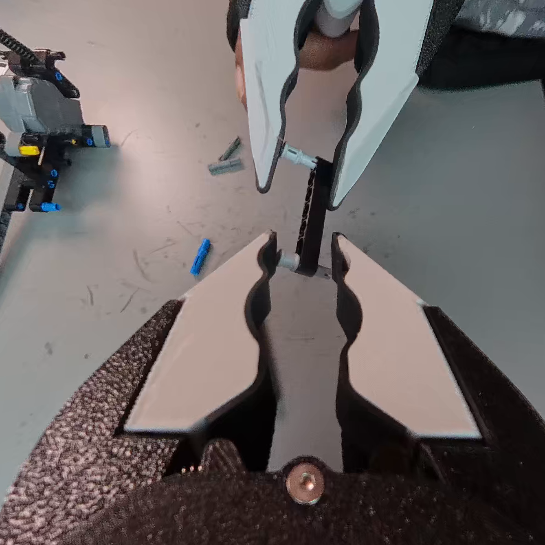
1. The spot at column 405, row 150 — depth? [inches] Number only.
9.3
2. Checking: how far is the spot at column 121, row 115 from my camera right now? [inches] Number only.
10.8
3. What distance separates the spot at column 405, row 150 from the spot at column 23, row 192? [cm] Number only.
26.1
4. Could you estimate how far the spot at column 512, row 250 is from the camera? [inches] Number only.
7.8
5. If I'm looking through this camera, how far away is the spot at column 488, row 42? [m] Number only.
0.240
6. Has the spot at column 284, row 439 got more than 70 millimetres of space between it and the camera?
Yes
